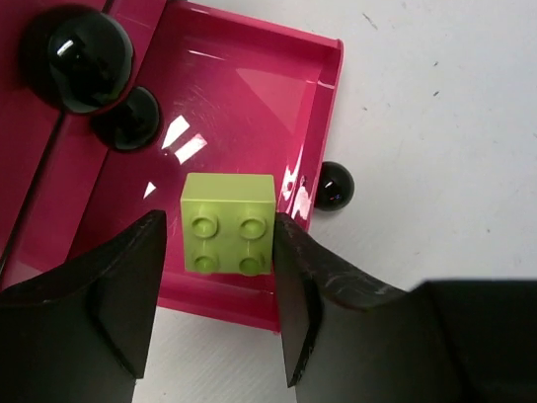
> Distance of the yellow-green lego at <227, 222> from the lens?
5.2 inches.
